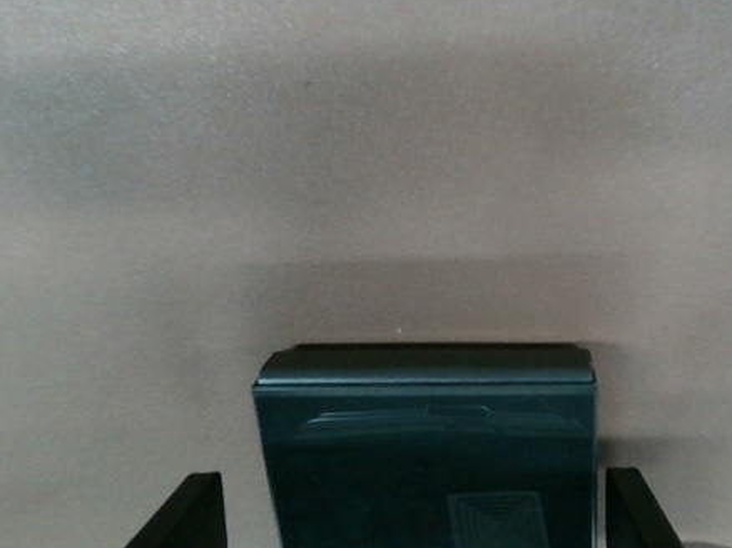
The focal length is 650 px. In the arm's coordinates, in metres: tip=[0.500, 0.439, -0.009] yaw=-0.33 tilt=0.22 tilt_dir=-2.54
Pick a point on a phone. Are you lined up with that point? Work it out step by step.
Phone: pixel (421, 495)
Spot straight below the gripper: (416, 481)
Offset right in the image ≈ 0.007 m
Offset up in the image ≈ 0.018 m (as if seen from straight overhead; perspective puts the point's pixel below the landing spot)
Image right, in the arm's axes = (cos(yaw), sin(yaw)) = (cos(-0.33), sin(-0.33)) = (0.946, -0.324)
Image up, in the arm's axes = (-sin(yaw), cos(yaw)) = (0.324, 0.946)
Move = offset right × image right + offset up × image up = 0.007 × (0.946, -0.324) + 0.018 × (0.324, 0.946) = (0.012, 0.015) m
Goal = tip + move = (0.500, 0.439) + (0.012, 0.015) = (0.512, 0.454) m
Distance to move = √(0.012² + 0.015²) = 0.019 m
Lined up (within 0.02 m)? 0.019 < 0.02, so yes
